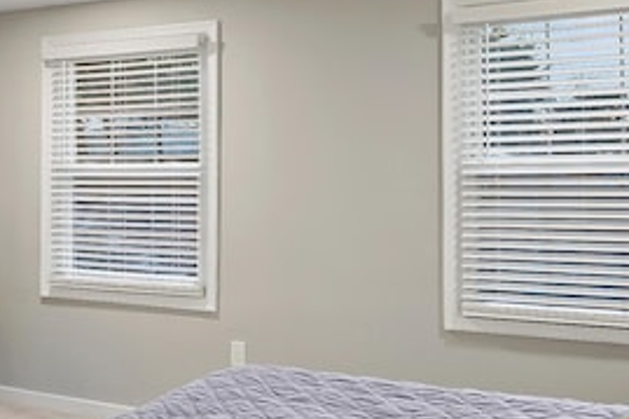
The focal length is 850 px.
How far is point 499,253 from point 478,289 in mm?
191

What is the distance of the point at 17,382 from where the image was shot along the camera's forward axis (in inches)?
203

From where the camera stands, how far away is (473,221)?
13.2ft

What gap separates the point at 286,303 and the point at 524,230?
1.26 metres

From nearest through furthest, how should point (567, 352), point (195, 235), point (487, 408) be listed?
point (487, 408)
point (567, 352)
point (195, 235)

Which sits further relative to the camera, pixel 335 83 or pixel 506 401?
pixel 335 83

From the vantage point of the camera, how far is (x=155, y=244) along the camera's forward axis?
4.80 meters

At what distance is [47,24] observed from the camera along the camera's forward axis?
504 centimetres

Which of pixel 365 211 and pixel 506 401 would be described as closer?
pixel 506 401

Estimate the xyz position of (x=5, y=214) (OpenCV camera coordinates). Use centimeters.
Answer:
(-194, 3, 520)

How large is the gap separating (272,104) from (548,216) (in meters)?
1.50

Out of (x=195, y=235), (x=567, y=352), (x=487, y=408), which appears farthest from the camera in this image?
(x=195, y=235)

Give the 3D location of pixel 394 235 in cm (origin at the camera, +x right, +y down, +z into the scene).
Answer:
(38, 13, 417)

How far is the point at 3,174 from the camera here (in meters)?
5.20

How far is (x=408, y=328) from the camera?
4.13 meters

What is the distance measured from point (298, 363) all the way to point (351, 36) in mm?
1682

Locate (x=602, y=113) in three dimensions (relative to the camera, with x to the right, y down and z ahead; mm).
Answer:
(1239, -410, 3788)

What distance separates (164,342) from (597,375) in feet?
7.49

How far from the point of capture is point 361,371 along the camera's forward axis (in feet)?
13.9

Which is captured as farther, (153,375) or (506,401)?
(153,375)

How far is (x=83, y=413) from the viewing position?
16.2ft

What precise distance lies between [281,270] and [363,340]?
567 millimetres

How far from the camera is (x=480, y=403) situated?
2596mm
